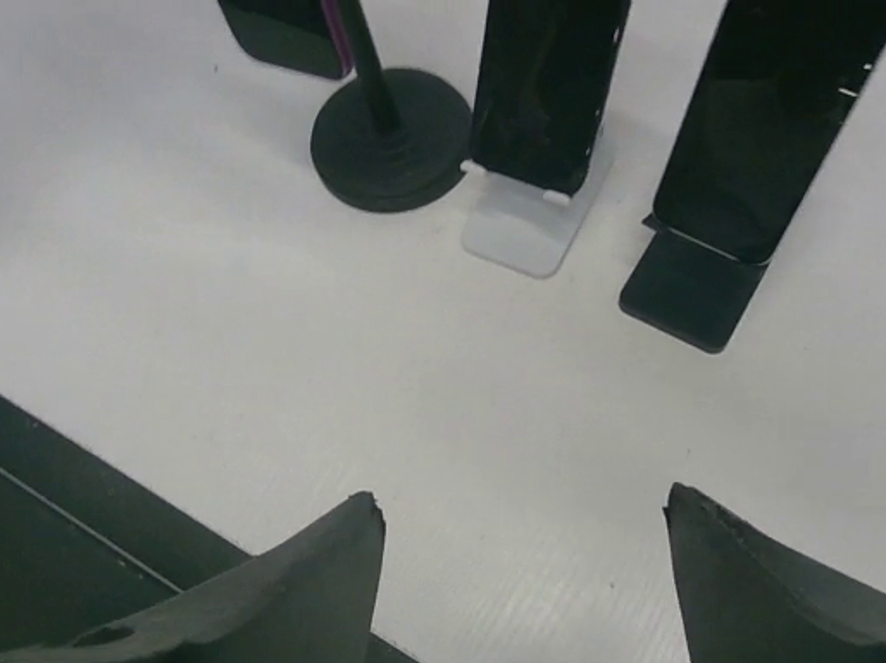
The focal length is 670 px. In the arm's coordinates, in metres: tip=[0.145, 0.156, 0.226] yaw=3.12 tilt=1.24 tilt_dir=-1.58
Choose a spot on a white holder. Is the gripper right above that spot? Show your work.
White holder: pixel (521, 228)
Where the gripper would land: (552, 598)
Gap right in the picture ≈ -0.016 m
Gap up in the picture ≈ 0.227 m
Picture right, in the arm's axes = (cos(yaw), sin(yaw)) = (cos(3.12), sin(3.12)) = (-1.000, 0.022)
Picture up, in the arm's axes = (-sin(yaw), cos(yaw)) = (-0.022, -1.000)
Move = gap right × picture right + gap up × picture up = -0.016 × (-1.000, 0.022) + 0.227 × (-0.022, -1.000) = (0.011, -0.227) m
New position = tip + move = (0.145, 0.156) + (0.011, -0.227) = (0.156, -0.071) m
Length of the move = √(0.011² + (-0.227)²) = 0.227 m
Lined up (within 0.02 m)? 0.227 ≥ 0.02, so no
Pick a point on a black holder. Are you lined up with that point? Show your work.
Black holder: pixel (690, 291)
Where the gripper would land: (552, 598)
Gap right in the picture ≈ 0.085 m
Gap up in the picture ≈ 0.176 m
Picture right, in the arm's axes = (cos(yaw), sin(yaw)) = (cos(3.12), sin(3.12)) = (-1.000, 0.022)
Picture up, in the arm's axes = (-sin(yaw), cos(yaw)) = (-0.022, -1.000)
Move = gap right × picture right + gap up × picture up = 0.085 × (-1.000, 0.022) + 0.176 × (-0.022, -1.000) = (-0.089, -0.174) m
New position = tip + move = (0.145, 0.156) + (-0.089, -0.174) = (0.056, -0.018) m
Length of the move = √((-0.089)² + (-0.174)²) = 0.195 m
Lined up (within 0.02 m)? 0.195 ≥ 0.02, so no
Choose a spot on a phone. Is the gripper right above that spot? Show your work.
Phone: pixel (549, 50)
Where the gripper would land: (552, 598)
Gap right in the picture ≈ 0.006 m
Gap up in the picture ≈ 0.259 m
Picture right, in the arm's axes = (cos(yaw), sin(yaw)) = (cos(3.12), sin(3.12)) = (-1.000, 0.022)
Picture up, in the arm's axes = (-sin(yaw), cos(yaw)) = (-0.022, -1.000)
Move = gap right × picture right + gap up × picture up = 0.006 × (-1.000, 0.022) + 0.259 × (-0.022, -1.000) = (-0.012, -0.259) m
New position = tip + move = (0.145, 0.156) + (-0.012, -0.259) = (0.133, -0.103) m
Length of the move = √((-0.012)² + (-0.259)²) = 0.259 m
Lined up (within 0.02 m)? 0.259 ≥ 0.02, so no
